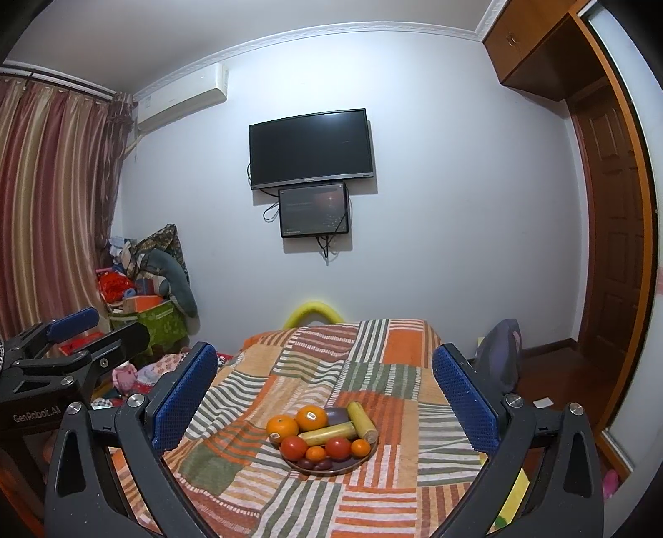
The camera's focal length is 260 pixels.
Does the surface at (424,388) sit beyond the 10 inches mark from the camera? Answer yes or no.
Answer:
yes
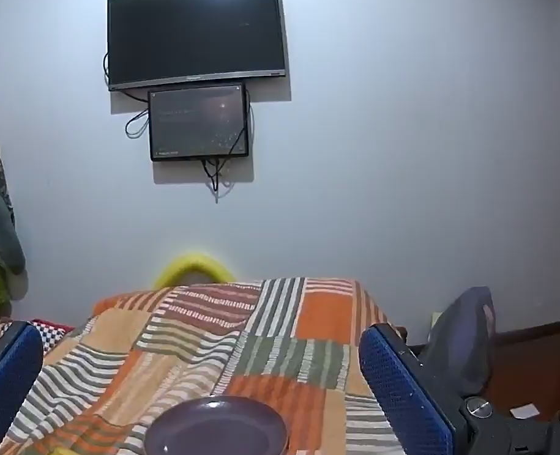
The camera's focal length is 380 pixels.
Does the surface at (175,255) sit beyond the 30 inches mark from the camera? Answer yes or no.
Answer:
yes
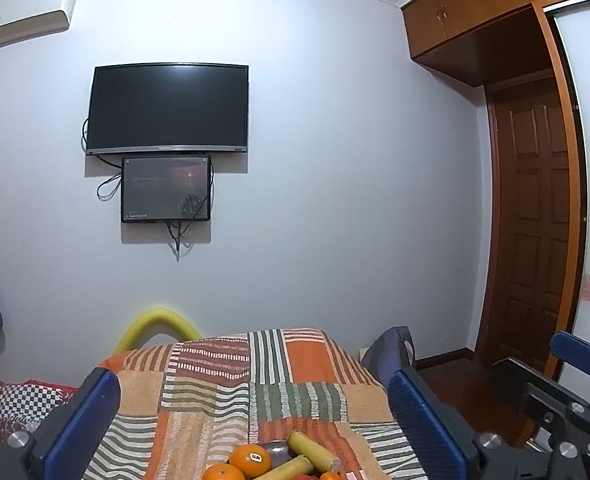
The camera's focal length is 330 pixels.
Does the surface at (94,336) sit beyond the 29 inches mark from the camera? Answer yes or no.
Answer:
yes
